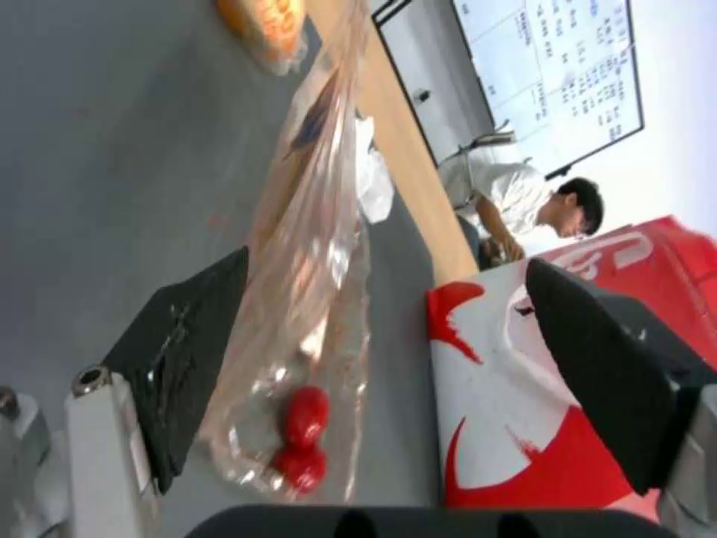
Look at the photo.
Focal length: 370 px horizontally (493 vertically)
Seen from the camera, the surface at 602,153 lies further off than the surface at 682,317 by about one hundred three inches.
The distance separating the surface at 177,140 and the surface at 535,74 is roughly one hundred twenty-one inches.
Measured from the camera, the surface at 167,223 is seven inches away.
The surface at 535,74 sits one hundred seven inches from the camera.
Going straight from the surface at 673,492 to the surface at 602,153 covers one hundred thirty-seven inches.
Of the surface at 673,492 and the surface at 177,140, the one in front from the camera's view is the surface at 673,492.
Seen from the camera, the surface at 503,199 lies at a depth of eighty-two inches.
